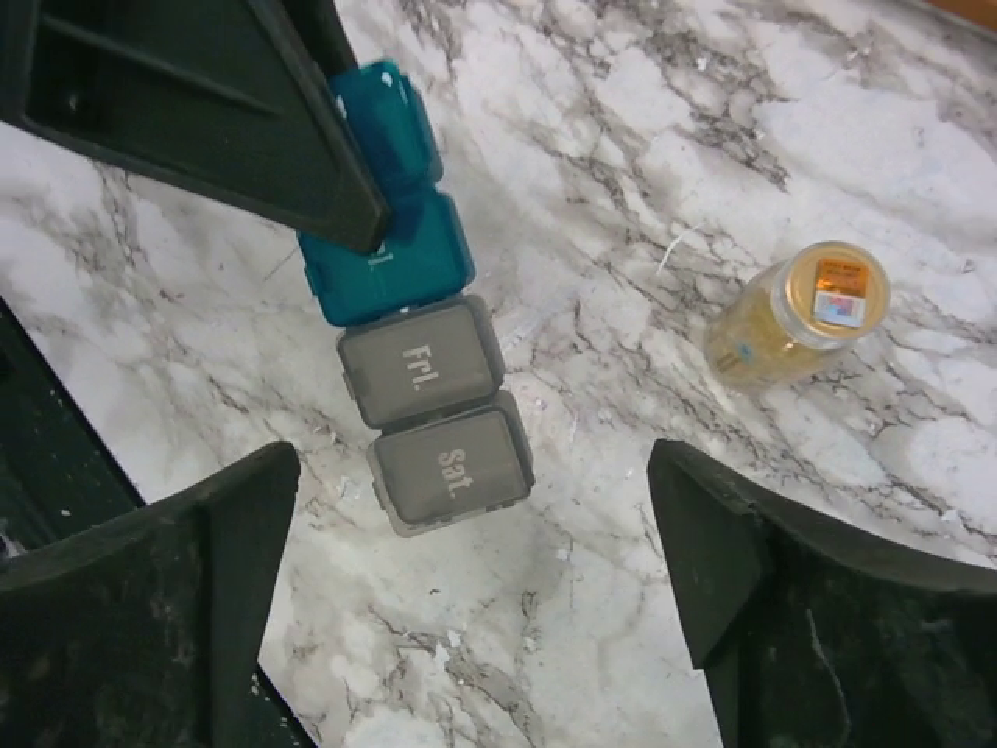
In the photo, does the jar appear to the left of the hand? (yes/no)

No.

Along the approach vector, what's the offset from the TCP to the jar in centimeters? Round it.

8

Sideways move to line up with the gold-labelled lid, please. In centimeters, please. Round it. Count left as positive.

-14

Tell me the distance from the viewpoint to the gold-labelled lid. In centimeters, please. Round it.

23

